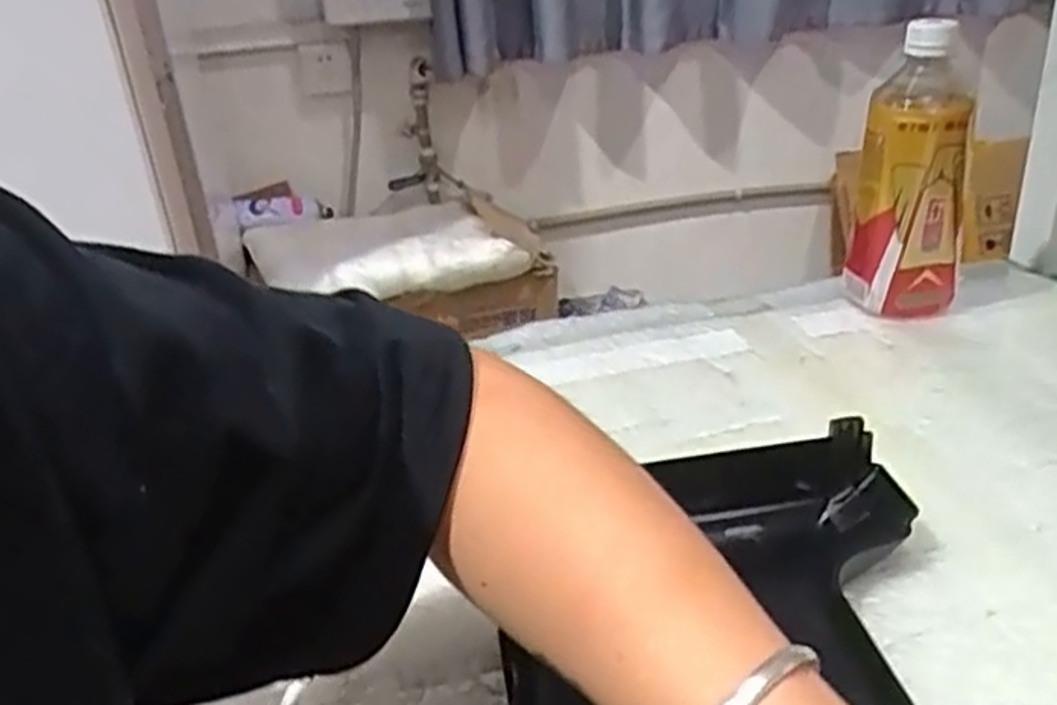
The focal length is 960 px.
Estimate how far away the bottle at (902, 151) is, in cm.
62.9
